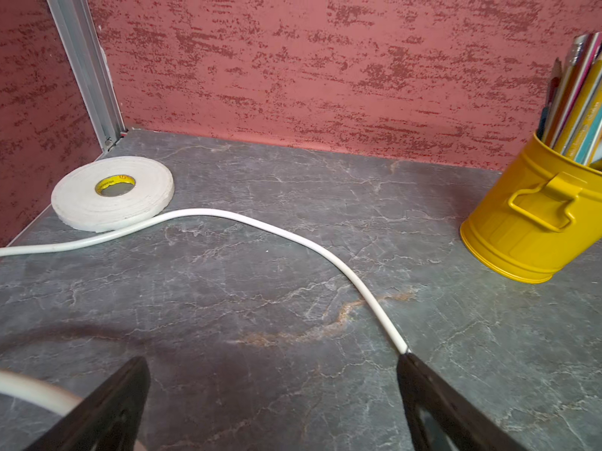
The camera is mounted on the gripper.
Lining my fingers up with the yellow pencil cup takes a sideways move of 9.3 inches to the right.
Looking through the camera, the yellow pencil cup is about 8.4 inches away.
